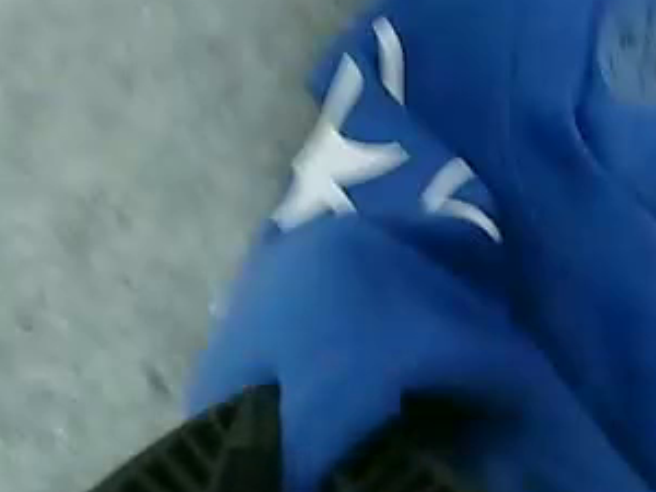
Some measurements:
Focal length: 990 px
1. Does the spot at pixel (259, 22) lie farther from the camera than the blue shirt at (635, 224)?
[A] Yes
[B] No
A
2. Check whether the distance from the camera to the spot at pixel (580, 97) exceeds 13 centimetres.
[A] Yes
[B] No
A
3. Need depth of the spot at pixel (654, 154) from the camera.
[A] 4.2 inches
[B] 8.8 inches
B
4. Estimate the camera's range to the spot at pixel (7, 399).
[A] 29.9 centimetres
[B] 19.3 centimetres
A
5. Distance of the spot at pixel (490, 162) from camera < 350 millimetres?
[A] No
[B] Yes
B
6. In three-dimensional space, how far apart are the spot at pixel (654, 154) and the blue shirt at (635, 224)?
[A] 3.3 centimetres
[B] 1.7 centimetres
B
